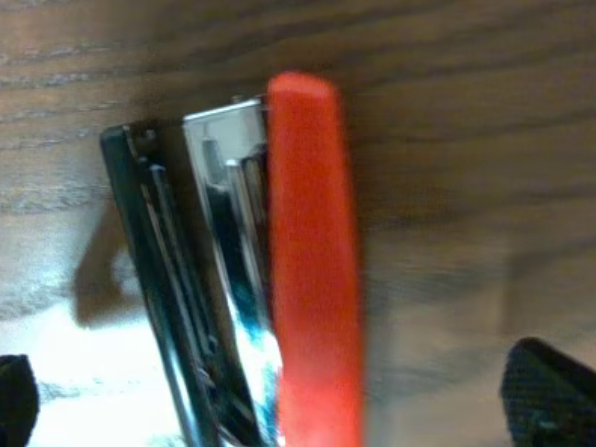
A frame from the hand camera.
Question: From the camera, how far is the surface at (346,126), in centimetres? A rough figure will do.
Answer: About 10 centimetres from the camera.

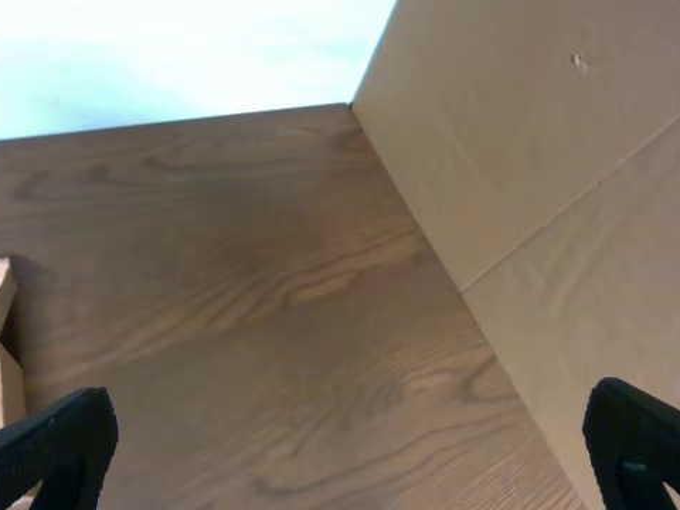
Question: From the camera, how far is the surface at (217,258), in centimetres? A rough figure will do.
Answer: About 64 centimetres from the camera.

